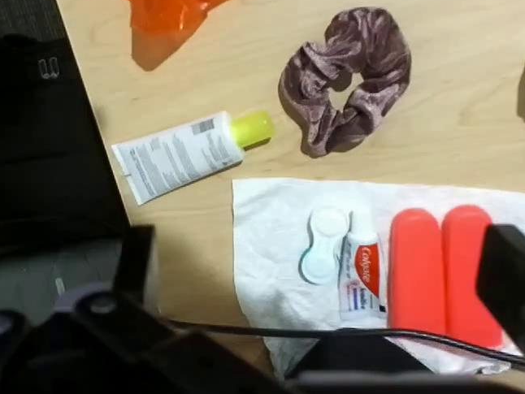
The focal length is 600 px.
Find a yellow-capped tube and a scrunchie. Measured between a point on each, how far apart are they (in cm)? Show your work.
Yellow-capped tube: pixel (190, 152), depth ≈ 45.2 cm
Scrunchie: pixel (349, 80), depth ≈ 44.7 cm
Difference in the image plane ≈ 13.1 cm
Depth difference = 45.2 - 44.7 = 0.5 cm
Distance = √(difference in the image plane² + depth difference²) = √(13.1² + 0.5²) = 13.1 cm
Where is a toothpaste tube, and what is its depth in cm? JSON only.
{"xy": [363, 274], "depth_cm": 47.8}
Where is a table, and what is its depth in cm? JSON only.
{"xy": [467, 3], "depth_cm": 42.5}
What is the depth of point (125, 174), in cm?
48.1
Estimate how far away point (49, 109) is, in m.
1.020
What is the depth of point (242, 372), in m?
0.089
